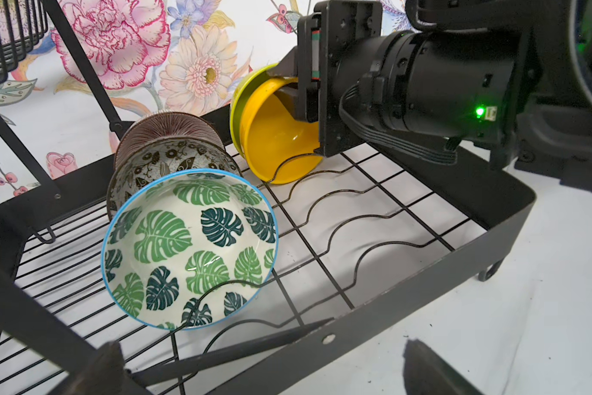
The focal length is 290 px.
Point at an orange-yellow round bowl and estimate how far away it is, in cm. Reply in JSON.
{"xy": [277, 137], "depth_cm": 32.9}
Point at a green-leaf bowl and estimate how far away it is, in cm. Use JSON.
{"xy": [191, 238], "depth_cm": 25.2}
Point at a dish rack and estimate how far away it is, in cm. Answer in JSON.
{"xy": [393, 225], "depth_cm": 24.9}
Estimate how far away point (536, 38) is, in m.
0.111
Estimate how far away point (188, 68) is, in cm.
45.1
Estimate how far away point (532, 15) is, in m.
0.110
